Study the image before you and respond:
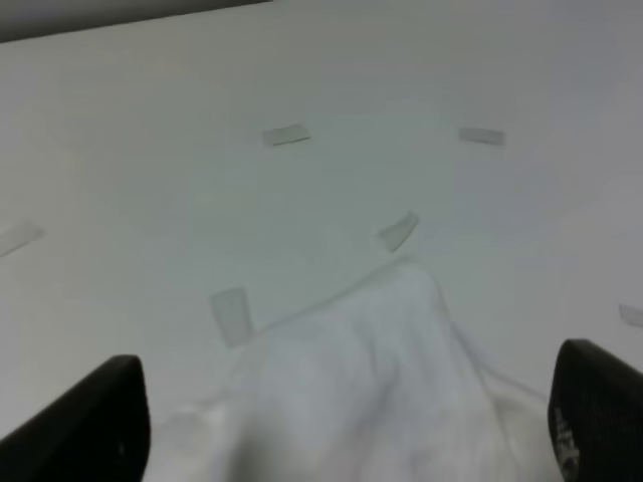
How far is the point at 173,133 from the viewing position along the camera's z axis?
399 mm

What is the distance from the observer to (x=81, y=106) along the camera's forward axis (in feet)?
1.31

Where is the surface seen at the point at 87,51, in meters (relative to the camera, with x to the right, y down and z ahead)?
(-0.171, -0.138, 0.440)

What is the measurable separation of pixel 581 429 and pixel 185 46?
442 mm

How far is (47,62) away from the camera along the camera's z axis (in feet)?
1.39

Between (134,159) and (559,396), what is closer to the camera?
(559,396)

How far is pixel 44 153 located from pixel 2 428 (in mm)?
175

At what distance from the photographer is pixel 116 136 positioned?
1.270 feet

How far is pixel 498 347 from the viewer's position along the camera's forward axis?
0.965ft

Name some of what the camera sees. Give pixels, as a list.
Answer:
- cloth (382, 393)

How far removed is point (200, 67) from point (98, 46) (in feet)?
0.24

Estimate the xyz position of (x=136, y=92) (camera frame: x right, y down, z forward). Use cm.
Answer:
(-13.0, -10.4, 42.0)

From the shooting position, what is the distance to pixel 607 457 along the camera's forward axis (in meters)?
0.09

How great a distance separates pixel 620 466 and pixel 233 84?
0.41m

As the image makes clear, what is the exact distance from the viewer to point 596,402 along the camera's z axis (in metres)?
0.10

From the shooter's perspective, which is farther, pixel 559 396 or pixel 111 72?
pixel 111 72

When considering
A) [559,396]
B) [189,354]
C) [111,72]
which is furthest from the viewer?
[111,72]

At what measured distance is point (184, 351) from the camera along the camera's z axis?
29.2 cm
